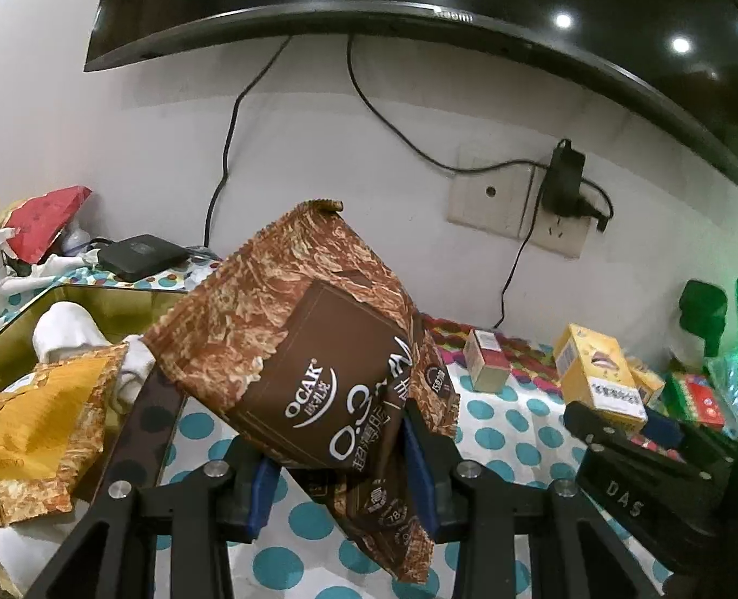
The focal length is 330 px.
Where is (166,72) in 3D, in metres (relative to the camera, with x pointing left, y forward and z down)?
(0.279, 0.327, -0.335)

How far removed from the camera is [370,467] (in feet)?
0.295

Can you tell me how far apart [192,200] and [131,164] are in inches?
5.80

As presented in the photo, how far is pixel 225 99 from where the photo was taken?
33.7cm

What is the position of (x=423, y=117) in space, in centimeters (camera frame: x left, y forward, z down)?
(-6.1, 31.3, -19.3)

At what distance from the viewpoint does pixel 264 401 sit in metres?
0.067

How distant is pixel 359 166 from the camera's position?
348 millimetres

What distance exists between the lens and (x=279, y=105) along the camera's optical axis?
33.3cm

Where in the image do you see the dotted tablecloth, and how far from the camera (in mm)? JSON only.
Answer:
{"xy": [511, 428], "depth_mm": 230}

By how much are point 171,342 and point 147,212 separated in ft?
1.601

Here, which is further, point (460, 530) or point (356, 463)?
point (356, 463)

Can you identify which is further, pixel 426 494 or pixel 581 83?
pixel 581 83

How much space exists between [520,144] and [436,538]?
35.7cm

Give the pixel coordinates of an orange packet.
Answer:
(39, 428)

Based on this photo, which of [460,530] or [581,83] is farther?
[581,83]

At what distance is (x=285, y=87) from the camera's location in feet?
1.058

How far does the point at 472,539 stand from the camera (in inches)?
2.02

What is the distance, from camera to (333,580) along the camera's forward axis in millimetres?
114
